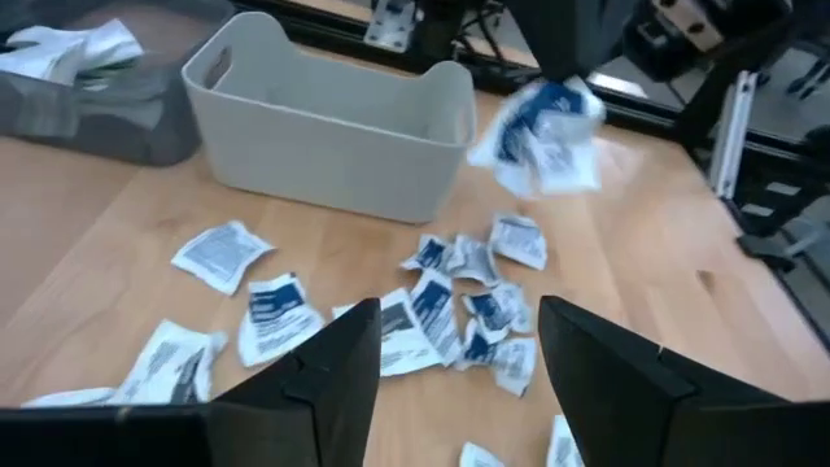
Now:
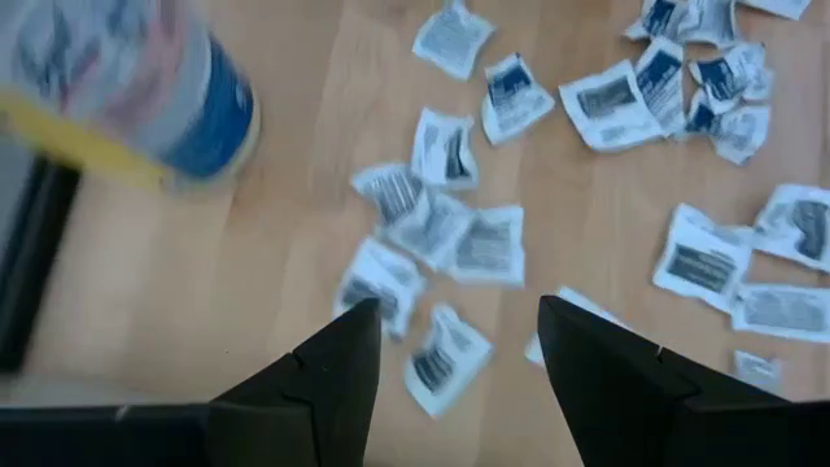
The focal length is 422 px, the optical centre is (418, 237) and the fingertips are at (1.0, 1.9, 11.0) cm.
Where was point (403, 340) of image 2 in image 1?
out of view
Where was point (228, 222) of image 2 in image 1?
out of view
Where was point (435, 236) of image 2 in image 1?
out of view
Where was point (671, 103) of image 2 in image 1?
[447, 330]
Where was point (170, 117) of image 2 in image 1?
out of view
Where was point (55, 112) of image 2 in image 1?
out of view
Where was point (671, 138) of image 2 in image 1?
[451, 367]
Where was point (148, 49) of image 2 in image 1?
out of view
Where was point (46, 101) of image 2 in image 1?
out of view
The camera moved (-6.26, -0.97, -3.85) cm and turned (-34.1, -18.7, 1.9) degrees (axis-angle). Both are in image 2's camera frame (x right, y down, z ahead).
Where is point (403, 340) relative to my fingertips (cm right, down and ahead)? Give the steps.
Same point in image 1: out of view, so can't triangulate
Estimated depth ≈ 26.0 cm
Right of the camera = (x − centre x) × depth ÷ focal length = (403 − 418) × 26.0 ÷ 422 = -0.9 cm
Down from the camera = (y − centre y) × depth ÷ focal length = (340 − 237) × 26.0 ÷ 422 = 6.3 cm
Offset = (right, down, depth) − fingertips = (-0.9, 6.3, 26.0) − (1.0, 1.9, 11.0) = (-1.9, 4.4, 15.0) cm
If I closed now, would that point be between the fingertips? no
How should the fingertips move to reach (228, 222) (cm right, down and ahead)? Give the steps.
Same point in image 1: out of view, so can't triangulate
Estimated depth ≈ 28.2 cm
Right of the camera = (x − centre x) × depth ÷ focal length = (228 − 418) × 28.2 ÷ 422 = -12.7 cm
Down from the camera = (y − centre y) × depth ÷ focal length = (222 − 237) × 28.2 ÷ 422 = -1.0 cm
Offset = (right, down, depth) − fingertips = (-12.7, -1.0, 28.2) − (1.0, 1.9, 11.0) = (-13.7, -2.9, 17.2) cm
If I closed now, would that point be between the fingertips? no
